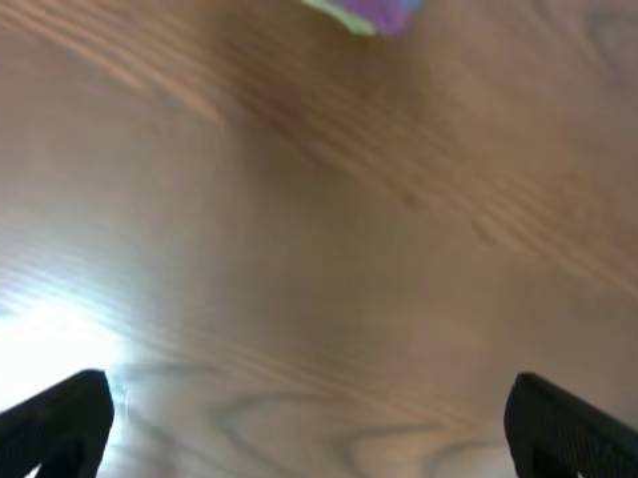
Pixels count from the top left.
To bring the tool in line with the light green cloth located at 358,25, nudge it right.
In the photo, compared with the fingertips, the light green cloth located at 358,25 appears higher.
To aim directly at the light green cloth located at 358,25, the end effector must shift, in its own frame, up.
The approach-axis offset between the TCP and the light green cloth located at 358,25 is 12.3 inches.
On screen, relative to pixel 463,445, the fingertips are higher.
